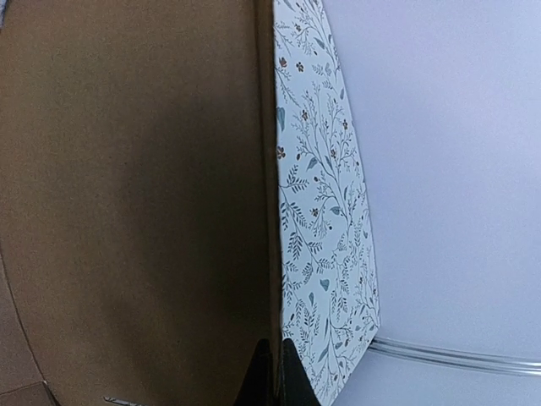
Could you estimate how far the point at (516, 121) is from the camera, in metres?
About 0.330 m.
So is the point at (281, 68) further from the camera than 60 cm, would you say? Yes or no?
No.
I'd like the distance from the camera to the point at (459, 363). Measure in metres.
About 0.502 m.
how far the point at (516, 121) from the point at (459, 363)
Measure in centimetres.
About 53.6 cm.
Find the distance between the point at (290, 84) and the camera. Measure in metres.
About 0.369 m.
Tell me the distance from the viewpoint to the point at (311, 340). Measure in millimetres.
About 408 mm.
